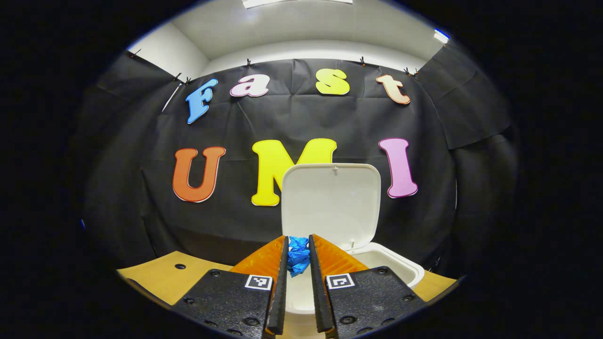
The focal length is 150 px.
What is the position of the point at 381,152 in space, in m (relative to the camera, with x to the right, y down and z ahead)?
(0.330, -0.091, 0.543)

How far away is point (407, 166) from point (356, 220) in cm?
48.8

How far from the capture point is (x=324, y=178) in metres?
0.223

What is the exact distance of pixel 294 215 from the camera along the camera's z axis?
0.731 feet

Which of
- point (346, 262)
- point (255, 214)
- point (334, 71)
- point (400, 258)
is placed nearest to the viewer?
point (346, 262)

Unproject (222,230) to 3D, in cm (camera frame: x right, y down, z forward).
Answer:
(-29.8, 24.9, 48.1)

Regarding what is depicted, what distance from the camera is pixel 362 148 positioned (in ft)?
1.811

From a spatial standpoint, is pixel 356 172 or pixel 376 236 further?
pixel 376 236

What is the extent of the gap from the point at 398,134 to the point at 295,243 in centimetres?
67.0

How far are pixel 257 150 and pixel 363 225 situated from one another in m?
0.477

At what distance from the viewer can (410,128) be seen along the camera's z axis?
0.551 meters

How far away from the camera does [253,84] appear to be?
0.641 meters

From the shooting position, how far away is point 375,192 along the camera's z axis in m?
0.227

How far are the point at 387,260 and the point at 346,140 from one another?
0.494 metres

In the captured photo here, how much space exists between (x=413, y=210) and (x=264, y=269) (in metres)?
0.699

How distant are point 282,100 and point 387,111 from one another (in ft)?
1.640

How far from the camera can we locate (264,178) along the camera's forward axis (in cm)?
53.8

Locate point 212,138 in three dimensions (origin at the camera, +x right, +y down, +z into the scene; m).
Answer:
(-0.387, -0.172, 0.570)

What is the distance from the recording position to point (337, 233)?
22.5 cm

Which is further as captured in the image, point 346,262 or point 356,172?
point 356,172

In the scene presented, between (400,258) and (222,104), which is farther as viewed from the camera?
(222,104)

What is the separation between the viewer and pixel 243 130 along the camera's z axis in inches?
23.14

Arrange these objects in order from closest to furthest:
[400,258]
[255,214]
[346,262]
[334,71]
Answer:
[346,262] → [400,258] → [255,214] → [334,71]
